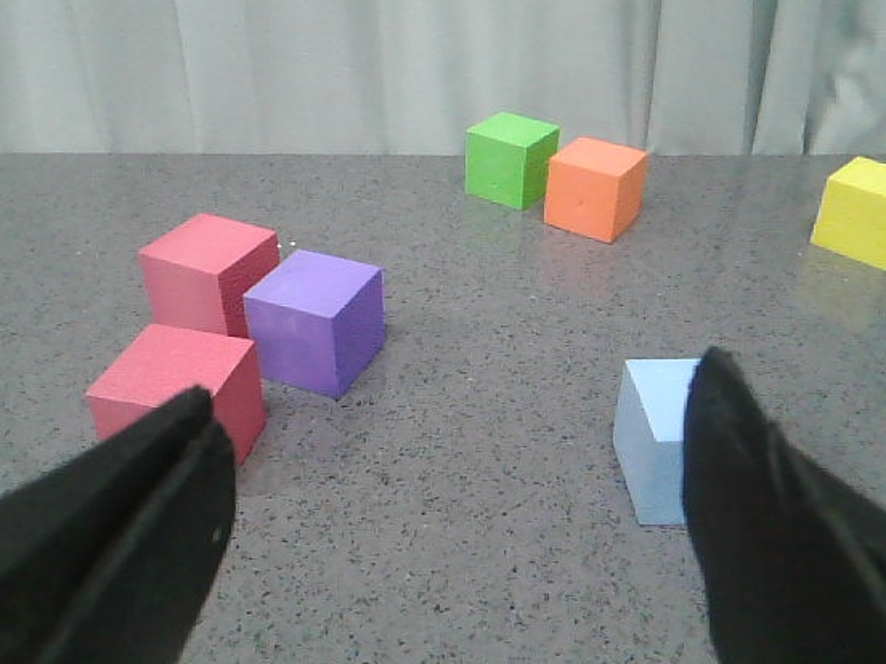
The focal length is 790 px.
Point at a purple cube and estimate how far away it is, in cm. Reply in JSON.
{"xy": [317, 316], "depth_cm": 44.2}
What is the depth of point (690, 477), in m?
0.108
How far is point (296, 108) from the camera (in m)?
0.753
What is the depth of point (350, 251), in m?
0.619
